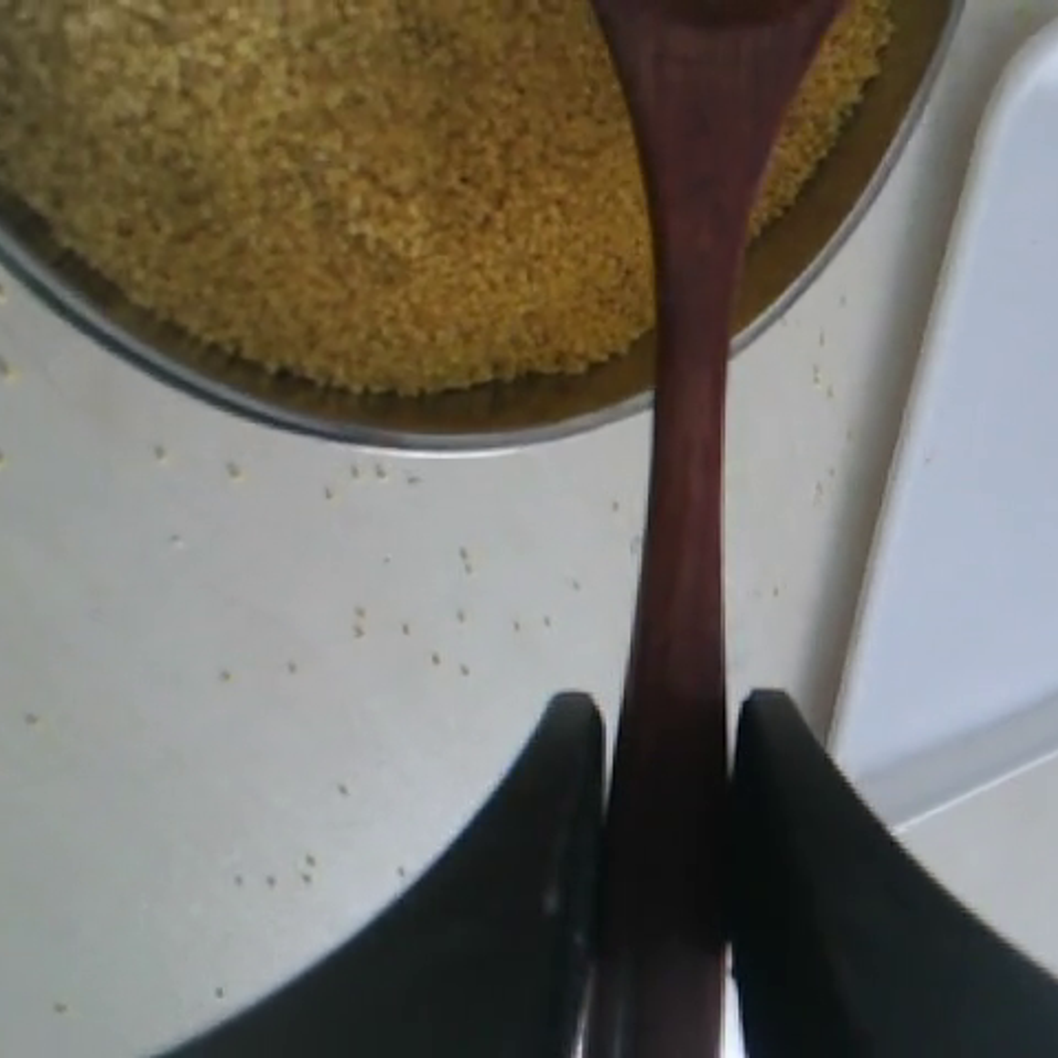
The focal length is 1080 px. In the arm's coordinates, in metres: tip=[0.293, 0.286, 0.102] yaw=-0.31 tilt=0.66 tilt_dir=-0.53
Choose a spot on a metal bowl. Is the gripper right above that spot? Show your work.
Metal bowl: pixel (530, 408)
Going straight down, the gripper lands at: (299, 423)
Offset right in the picture ~ 0.013 m
Offset up in the picture ~ 0.023 m
Picture right, in the arm's axes = (cos(yaw), sin(yaw)) = (cos(-0.31), sin(-0.31)) = (0.952, -0.305)
Picture up, in the arm's axes = (-sin(yaw), cos(yaw)) = (0.305, 0.952)
Move = offset right * picture right + offset up * picture up = 0.013 * (0.952, -0.305) + 0.023 * (0.305, 0.952) = (0.019, 0.018) m
Target = tip + move = (0.293, 0.286) + (0.019, 0.018) = (0.312, 0.304) m
Length of the move = sqrt(0.019**2 + 0.018**2) = 0.026 m
Lined up (within 0.02 m)? 0.026 >= 0.02, so no
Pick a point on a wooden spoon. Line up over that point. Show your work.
Wooden spoon: pixel (710, 71)
Going straight down, the gripper lands at: (299, 423)
Offset right in the picture ~ 0.014 m
Offset up in the picture ~ 0.070 m
Picture right, in the arm's axes = (cos(yaw), sin(yaw)) = (cos(-0.31), sin(-0.31)) = (0.952, -0.305)
Picture up, in the arm's axes = (-sin(yaw), cos(yaw)) = (0.305, 0.952)
Move = offset right * picture right + offset up * picture up = 0.014 * (0.952, -0.305) + 0.070 * (0.305, 0.952) = (0.035, 0.062) m
Target = tip + move = (0.293, 0.286) + (0.035, 0.062) = (0.328, 0.348) m
Length of the move = sqrt(0.035**2 + 0.062**2) = 0.071 m
Already lined up (within 0.02 m)? 0.071 >= 0.02, so no
